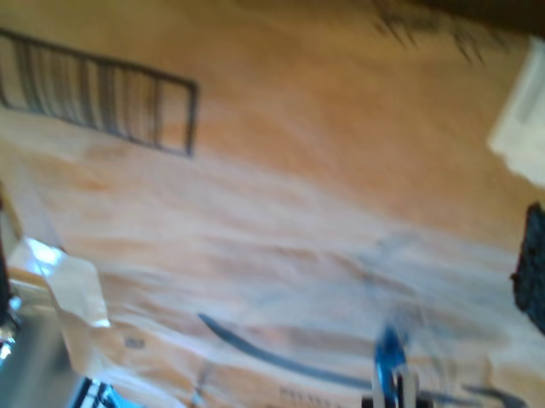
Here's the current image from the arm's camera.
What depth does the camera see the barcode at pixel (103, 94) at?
18.5 centimetres
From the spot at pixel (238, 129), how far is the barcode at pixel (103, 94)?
4.9 centimetres
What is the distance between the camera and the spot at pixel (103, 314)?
45.0 centimetres
